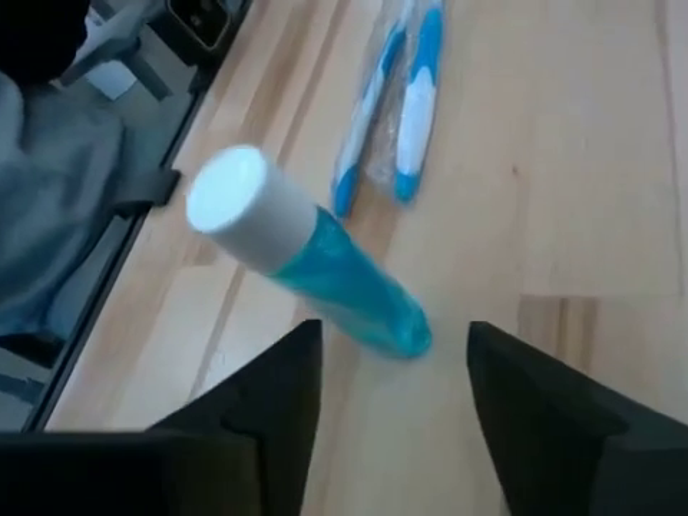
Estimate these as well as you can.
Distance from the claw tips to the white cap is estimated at 1.8 in.
